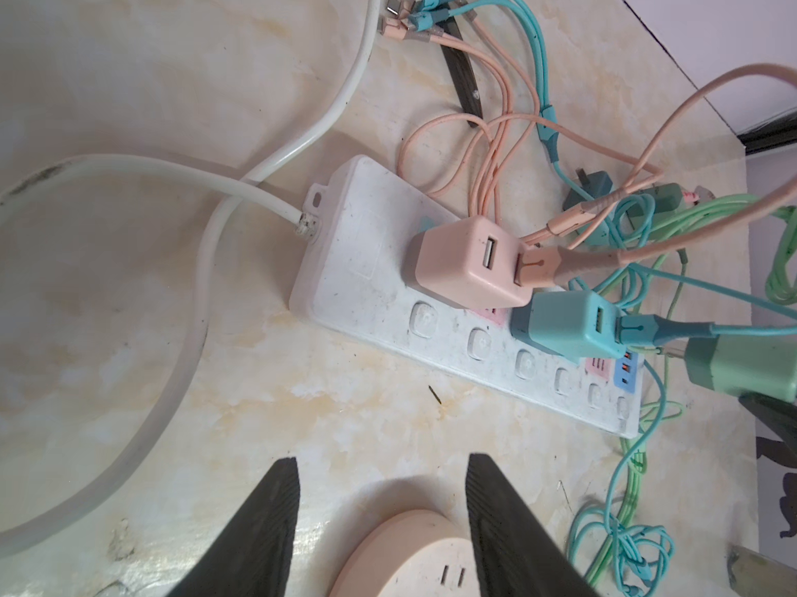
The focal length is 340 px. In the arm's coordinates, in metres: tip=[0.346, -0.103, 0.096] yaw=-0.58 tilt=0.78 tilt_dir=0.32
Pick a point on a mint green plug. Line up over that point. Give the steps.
Mint green plug: pixel (746, 371)
Where the gripper would land: (288, 412)
Offset right in the image ≈ 0.220 m
Offset up in the image ≈ 0.014 m
Image right, in the arm's axes = (cos(yaw), sin(yaw)) = (cos(-0.58), sin(-0.58)) = (0.836, -0.548)
Image up, in the arm's axes = (-sin(yaw), cos(yaw)) = (0.548, 0.836)
Move = offset right × image right + offset up × image up = 0.220 × (0.836, -0.548) + 0.014 × (0.548, 0.836) = (0.192, -0.109) m
New position = tip + move = (0.346, -0.103) + (0.192, -0.109) = (0.538, -0.212) m
Length of the move = √(0.192² + (-0.109)²) = 0.221 m
Lined up already (within 0.02 m)? 0.221 ≥ 0.02, so no
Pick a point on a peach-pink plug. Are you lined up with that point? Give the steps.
Peach-pink plug: pixel (463, 265)
Where the gripper would land: (288, 412)
Offset right in the image ≈ 0.045 m
Offset up in the image ≈ 0.061 m
Image right, in the arm's axes = (cos(yaw), sin(yaw)) = (cos(-0.58), sin(-0.58)) = (0.836, -0.548)
Image up, in the arm's axes = (-sin(yaw), cos(yaw)) = (0.548, 0.836)
Move = offset right × image right + offset up × image up = 0.045 × (0.836, -0.548) + 0.061 × (0.548, 0.836) = (0.071, 0.026) m
New position = tip + move = (0.346, -0.103) + (0.071, 0.026) = (0.417, -0.077) m
Length of the move = √(0.071² + 0.026²) = 0.076 m
Lined up (within 0.02 m)? 0.076 ≥ 0.02, so no
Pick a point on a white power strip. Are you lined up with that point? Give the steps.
White power strip: pixel (356, 265)
Where the gripper would land: (288, 412)
Offset right in the image ≈ 0.020 m
Offset up in the image ≈ 0.064 m
Image right, in the arm's axes = (cos(yaw), sin(yaw)) = (cos(-0.58), sin(-0.58)) = (0.836, -0.548)
Image up, in the arm's axes = (-sin(yaw), cos(yaw)) = (0.548, 0.836)
Move = offset right × image right + offset up × image up = 0.020 × (0.836, -0.548) + 0.064 × (0.548, 0.836) = (0.052, 0.043) m
New position = tip + move = (0.346, -0.103) + (0.052, 0.043) = (0.398, -0.060) m
Length of the move = √(0.052² + 0.043²) = 0.067 m
Lined up (within 0.02 m)? 0.067 ≥ 0.02, so no
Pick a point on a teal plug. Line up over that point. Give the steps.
Teal plug: pixel (564, 323)
Where the gripper would land: (288, 412)
Offset right in the image ≈ 0.126 m
Offset up in the image ≈ 0.039 m
Image right, in the arm's axes = (cos(yaw), sin(yaw)) = (cos(-0.58), sin(-0.58)) = (0.836, -0.548)
Image up, in the arm's axes = (-sin(yaw), cos(yaw)) = (0.548, 0.836)
Move = offset right × image right + offset up × image up = 0.126 × (0.836, -0.548) + 0.039 × (0.548, 0.836) = (0.127, -0.036) m
New position = tip + move = (0.346, -0.103) + (0.127, -0.036) = (0.473, -0.139) m
Length of the move = √(0.127² + (-0.036)²) = 0.132 m
Lined up already (within 0.02 m)? 0.132 ≥ 0.02, so no
